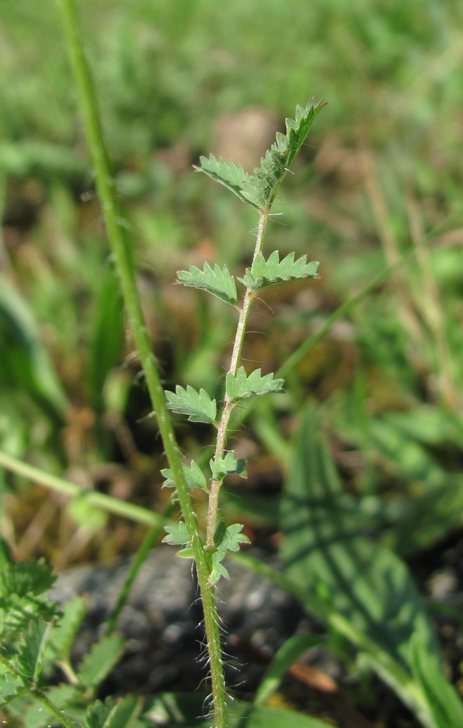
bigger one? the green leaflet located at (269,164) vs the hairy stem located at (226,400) my pick is the hairy stem
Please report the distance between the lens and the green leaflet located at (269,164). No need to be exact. Estimated at 133mm.
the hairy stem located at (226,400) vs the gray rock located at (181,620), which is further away It's the gray rock.
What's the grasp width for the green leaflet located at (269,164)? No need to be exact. Around 9mm across.
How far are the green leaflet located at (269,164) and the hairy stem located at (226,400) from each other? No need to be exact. About 31mm, straight-line.
